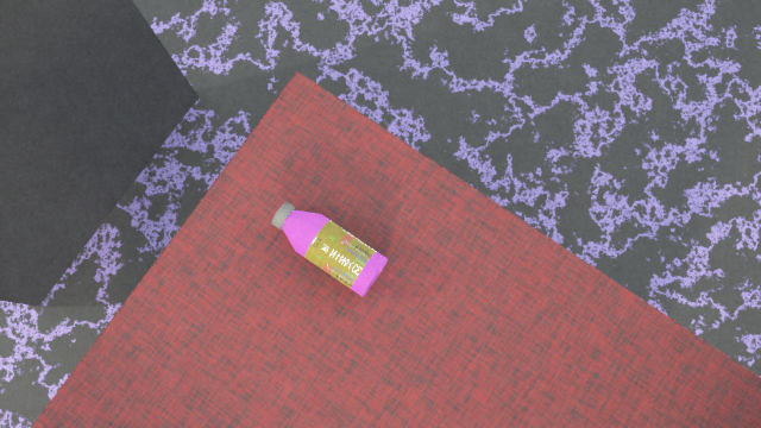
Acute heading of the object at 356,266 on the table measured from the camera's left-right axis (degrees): 34°
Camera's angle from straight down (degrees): 11°
